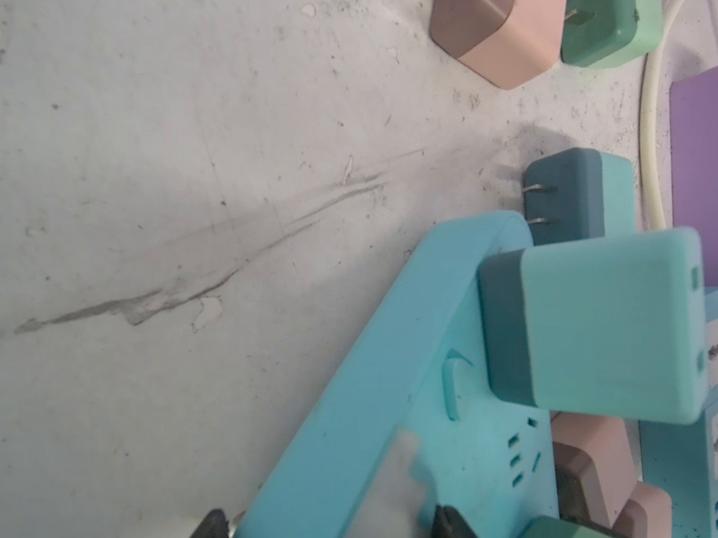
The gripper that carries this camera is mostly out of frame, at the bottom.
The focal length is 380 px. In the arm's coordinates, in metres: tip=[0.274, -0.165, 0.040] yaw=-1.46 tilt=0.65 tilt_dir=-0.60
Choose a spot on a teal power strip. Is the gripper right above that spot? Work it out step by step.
Teal power strip: pixel (694, 453)
Going straight down, the gripper lands at: (333, 535)
Offset right in the picture ≈ 0.232 m
Offset up in the picture ≈ -0.022 m (measured parallel to the ground, though from here the point appears above the landing spot)
Picture right, in the arm's axes = (cos(yaw), sin(yaw)) = (cos(-1.46), sin(-1.46)) = (0.111, -0.994)
Picture up, in the arm's axes = (-sin(yaw), cos(yaw)) = (0.994, 0.111)
Move = offset right × picture right + offset up × picture up = 0.232 × (0.111, -0.994) + (-0.022) × (0.994, 0.111) = (0.004, -0.233) m
New position = tip + move = (0.274, -0.165) + (0.004, -0.233) = (0.278, -0.398) m
Distance to move = √(0.004² + (-0.233)²) = 0.233 m
Lined up (within 0.02 m)? 0.233 ≥ 0.02, so no
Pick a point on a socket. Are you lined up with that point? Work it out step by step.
Socket: pixel (716, 101)
Going straight down, the gripper lands at: (333, 535)
Offset right in the picture ≈ 0.264 m
Offset up in the picture ≈ 0.170 m
Picture right, in the arm's axes = (cos(yaw), sin(yaw)) = (cos(-1.46), sin(-1.46)) = (0.111, -0.994)
Picture up, in the arm's axes = (-sin(yaw), cos(yaw)) = (0.994, 0.111)
Move = offset right × picture right + offset up × picture up = 0.264 × (0.111, -0.994) + 0.170 × (0.994, 0.111) = (0.198, -0.244) m
New position = tip + move = (0.274, -0.165) + (0.198, -0.244) = (0.472, -0.409) m
Distance to move = √(0.198² + (-0.244)²) = 0.314 m
Lined up (within 0.02 m)? 0.314 ≥ 0.02, so no
